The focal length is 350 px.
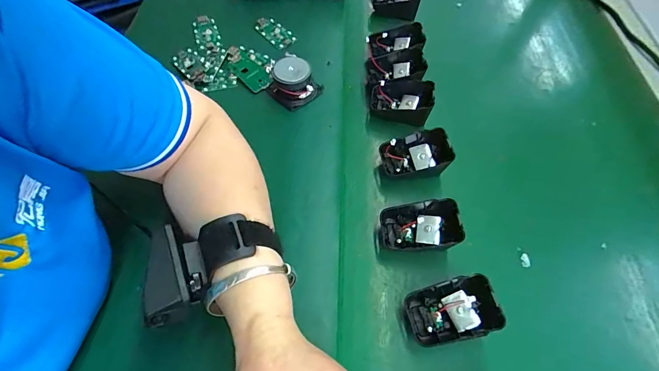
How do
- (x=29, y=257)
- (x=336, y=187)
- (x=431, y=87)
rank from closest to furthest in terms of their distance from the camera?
(x=29, y=257) < (x=336, y=187) < (x=431, y=87)

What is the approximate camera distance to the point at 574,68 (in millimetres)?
783

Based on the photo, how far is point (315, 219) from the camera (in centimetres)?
33.7

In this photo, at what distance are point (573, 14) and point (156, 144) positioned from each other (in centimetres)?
82.2

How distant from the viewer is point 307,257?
1.056 ft

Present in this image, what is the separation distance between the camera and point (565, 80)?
813mm

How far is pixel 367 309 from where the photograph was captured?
30.1 centimetres

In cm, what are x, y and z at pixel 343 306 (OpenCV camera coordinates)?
(1.2, 10.3, 29.9)

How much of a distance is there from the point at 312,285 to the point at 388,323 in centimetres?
7.3

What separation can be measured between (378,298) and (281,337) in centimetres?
12.4

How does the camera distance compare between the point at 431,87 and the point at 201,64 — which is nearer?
the point at 431,87

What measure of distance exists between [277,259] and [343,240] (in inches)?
3.73

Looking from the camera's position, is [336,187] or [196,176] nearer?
[196,176]

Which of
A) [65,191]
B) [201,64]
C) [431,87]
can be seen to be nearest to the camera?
[65,191]

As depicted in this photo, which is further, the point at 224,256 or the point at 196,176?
the point at 196,176

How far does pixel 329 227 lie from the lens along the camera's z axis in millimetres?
333

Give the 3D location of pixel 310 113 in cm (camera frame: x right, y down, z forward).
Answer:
(-2.2, -8.3, 40.6)

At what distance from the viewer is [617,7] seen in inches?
19.98

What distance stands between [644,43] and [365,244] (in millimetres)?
518

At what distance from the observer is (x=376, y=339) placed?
11.41 inches

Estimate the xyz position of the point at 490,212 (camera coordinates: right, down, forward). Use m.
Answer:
(0.492, 0.081, 1.062)

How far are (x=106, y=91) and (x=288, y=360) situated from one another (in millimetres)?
202

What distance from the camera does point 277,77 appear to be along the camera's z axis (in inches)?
15.39
